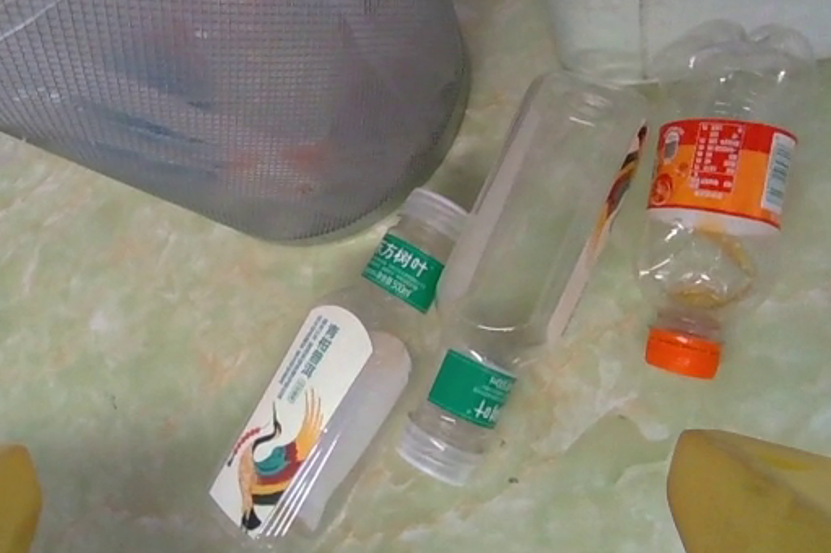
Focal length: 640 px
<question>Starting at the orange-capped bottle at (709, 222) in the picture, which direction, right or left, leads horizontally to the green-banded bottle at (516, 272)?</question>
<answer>left</answer>
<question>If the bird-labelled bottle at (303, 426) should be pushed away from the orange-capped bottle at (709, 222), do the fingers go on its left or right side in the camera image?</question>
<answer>right</answer>
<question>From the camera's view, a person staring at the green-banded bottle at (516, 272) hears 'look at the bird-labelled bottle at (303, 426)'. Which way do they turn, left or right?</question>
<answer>left</answer>
